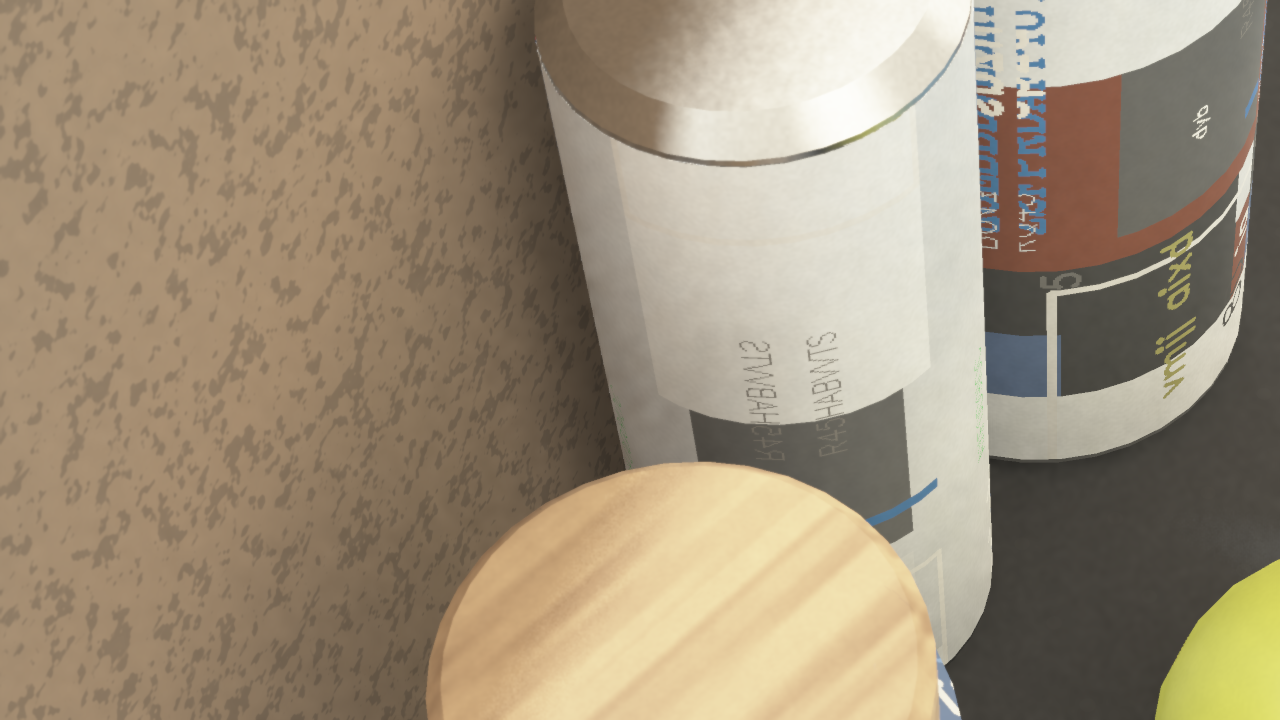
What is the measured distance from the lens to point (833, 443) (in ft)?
1.201

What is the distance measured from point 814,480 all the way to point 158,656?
0.315 feet

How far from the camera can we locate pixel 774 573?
31.5 cm

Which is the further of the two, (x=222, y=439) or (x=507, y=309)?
(x=507, y=309)

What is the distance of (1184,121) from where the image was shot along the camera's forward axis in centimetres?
38.9

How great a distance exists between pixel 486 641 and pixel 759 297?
5.7cm

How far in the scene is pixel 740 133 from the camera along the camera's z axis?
321 mm

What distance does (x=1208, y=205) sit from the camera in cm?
40.8

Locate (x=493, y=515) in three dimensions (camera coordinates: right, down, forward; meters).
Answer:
(-0.021, 0.022, 0.394)

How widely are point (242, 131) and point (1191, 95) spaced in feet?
0.479

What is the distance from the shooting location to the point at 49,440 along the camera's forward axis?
0.936ft

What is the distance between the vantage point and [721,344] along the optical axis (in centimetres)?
35.0

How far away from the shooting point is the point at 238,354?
31.5 centimetres

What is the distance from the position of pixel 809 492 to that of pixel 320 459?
62mm

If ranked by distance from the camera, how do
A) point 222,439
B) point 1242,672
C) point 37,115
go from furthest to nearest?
point 1242,672
point 222,439
point 37,115

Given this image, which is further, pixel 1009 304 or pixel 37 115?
pixel 1009 304

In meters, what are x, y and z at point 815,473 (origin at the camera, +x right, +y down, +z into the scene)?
(0.023, 0.015, 0.371)
